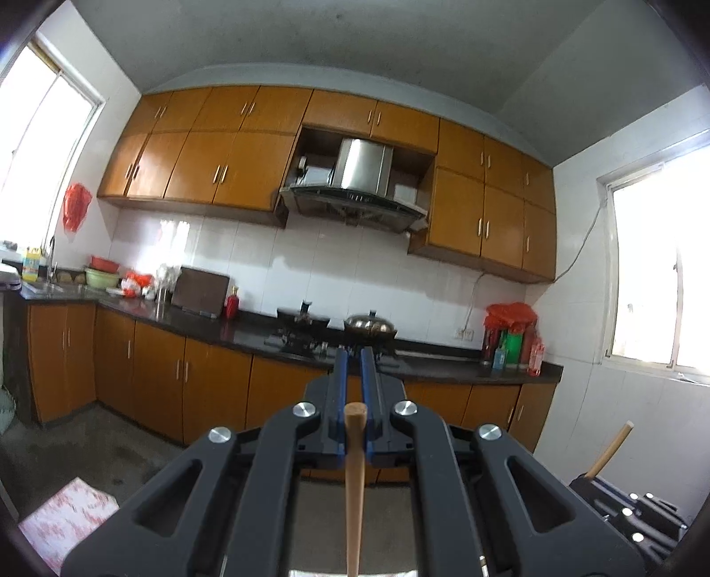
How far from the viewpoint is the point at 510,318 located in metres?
1.693

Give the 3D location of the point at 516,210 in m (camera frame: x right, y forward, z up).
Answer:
(1.125, 1.583, 0.546)

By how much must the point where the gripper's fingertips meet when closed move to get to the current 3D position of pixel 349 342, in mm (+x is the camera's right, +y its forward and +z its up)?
(-23, 1386, -263)

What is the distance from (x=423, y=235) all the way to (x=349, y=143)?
2.431ft

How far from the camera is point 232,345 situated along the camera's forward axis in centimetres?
118.3

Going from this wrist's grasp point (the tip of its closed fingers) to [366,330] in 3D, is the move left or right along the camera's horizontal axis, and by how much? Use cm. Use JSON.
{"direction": "right", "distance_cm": 6.8}

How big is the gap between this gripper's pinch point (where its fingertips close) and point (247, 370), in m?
1.217

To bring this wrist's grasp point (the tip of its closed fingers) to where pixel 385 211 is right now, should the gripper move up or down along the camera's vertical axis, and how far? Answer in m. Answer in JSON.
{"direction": "up", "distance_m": 0.464}

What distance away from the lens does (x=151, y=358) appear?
112.3 cm

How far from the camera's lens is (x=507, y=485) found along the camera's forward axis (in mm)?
50

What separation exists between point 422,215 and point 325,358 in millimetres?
913

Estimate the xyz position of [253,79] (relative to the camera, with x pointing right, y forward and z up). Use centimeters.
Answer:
(-72.0, 143.1, 151.7)

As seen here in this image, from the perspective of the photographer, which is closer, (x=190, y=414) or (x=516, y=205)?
(x=190, y=414)

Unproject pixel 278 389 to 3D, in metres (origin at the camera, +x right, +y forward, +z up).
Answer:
(-0.355, 1.196, -0.473)

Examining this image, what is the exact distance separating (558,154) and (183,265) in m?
3.058

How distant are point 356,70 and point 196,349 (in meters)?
2.070

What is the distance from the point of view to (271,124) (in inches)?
55.95

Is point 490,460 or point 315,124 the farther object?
point 315,124

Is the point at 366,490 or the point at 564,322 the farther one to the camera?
the point at 564,322

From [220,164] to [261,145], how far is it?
0.902ft

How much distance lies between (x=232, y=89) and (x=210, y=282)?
1385 mm

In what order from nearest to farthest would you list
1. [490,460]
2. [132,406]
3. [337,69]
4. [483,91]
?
[490,460] → [132,406] → [483,91] → [337,69]

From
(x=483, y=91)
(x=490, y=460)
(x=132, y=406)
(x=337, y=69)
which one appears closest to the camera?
(x=490, y=460)

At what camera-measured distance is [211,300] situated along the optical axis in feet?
5.352

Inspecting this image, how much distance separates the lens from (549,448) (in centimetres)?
121.7

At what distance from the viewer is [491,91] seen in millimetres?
1361

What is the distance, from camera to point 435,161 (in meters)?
1.545
